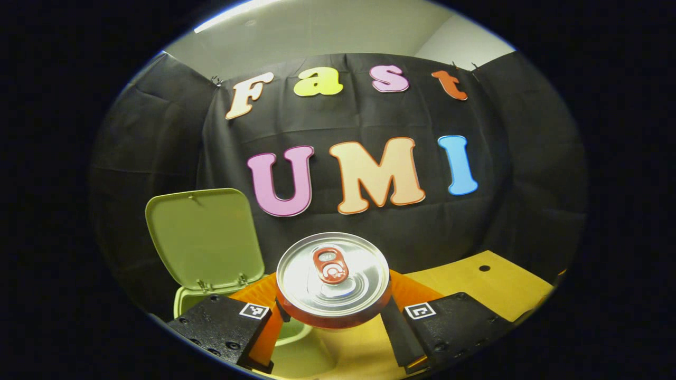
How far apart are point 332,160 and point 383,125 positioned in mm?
257

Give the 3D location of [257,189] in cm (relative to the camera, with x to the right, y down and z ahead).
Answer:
(-33.9, -1.2, 64.6)

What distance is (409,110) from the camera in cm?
57.8

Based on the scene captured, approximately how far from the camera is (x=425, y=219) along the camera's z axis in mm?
588

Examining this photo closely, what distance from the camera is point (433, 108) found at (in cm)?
56.4

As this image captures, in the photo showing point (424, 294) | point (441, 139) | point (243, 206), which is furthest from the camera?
point (441, 139)

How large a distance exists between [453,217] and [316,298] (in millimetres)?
680

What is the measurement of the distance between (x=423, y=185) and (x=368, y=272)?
0.579 meters

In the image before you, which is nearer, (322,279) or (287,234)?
(322,279)

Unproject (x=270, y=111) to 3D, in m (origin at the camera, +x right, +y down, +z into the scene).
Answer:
(-0.302, -0.411, 0.625)

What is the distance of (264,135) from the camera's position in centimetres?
63.1

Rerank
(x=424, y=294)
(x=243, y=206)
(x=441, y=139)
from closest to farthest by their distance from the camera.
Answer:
(x=424, y=294), (x=243, y=206), (x=441, y=139)

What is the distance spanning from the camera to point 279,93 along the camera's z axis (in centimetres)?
62.2

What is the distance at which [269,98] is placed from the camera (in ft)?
2.049

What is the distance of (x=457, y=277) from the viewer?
0.469 m

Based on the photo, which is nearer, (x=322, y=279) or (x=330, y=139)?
(x=322, y=279)

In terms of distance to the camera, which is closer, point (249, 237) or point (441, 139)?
point (249, 237)

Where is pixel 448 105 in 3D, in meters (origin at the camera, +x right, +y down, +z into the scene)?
(0.516, -0.458, 0.552)

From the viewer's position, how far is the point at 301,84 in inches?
24.30

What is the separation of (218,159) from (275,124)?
352 millimetres

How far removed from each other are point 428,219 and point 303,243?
61.6 centimetres

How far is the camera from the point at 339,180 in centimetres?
61.4

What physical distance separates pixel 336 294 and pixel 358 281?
17 millimetres
